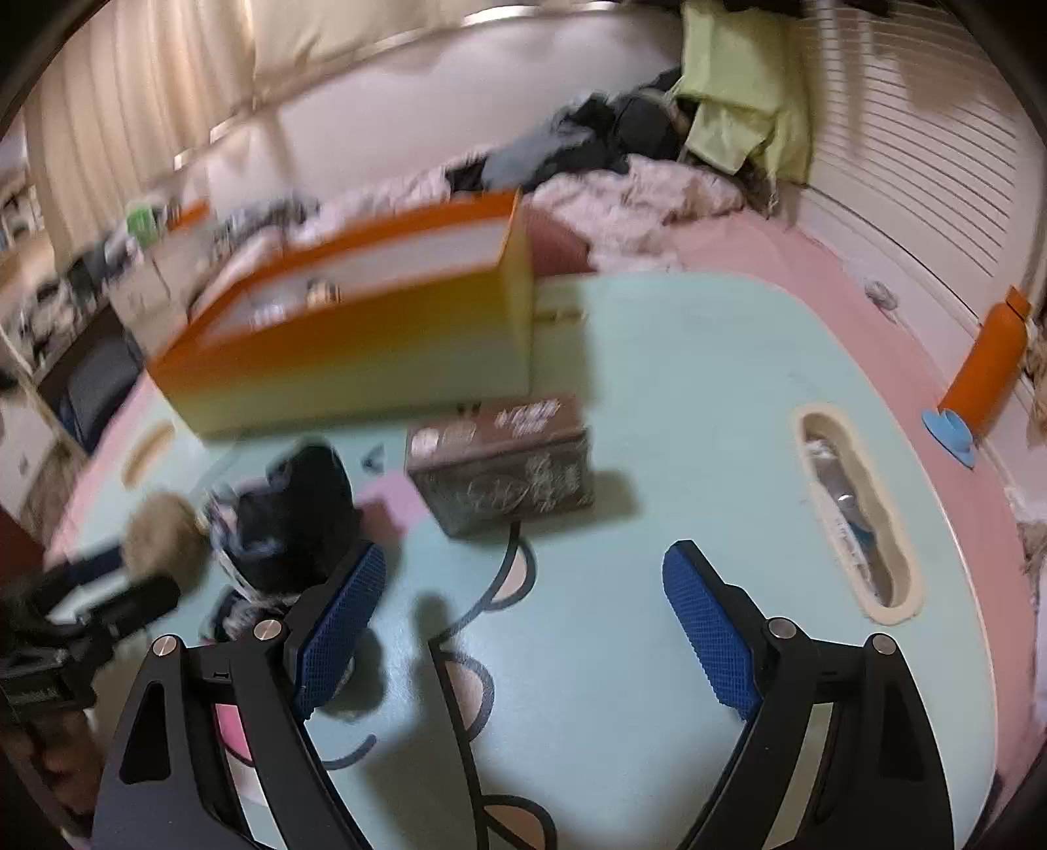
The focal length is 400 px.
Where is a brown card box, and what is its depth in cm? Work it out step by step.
Location: (504, 465)
Edge pixels: (413, 485), (588, 441)
Span in the image = √((588 - 413)² + (485 - 441)²) = 180 px
Actual span ≈ 5.2 cm
Depth = focal length × actual span / span in the image = 400 × 5.2 / 180 = 11.6 cm
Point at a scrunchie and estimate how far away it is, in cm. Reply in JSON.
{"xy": [295, 517], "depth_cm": 11.0}
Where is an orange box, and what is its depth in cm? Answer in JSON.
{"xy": [367, 354], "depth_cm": 16.0}
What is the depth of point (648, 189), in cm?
66.6
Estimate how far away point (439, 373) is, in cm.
16.9
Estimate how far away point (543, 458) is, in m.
0.12
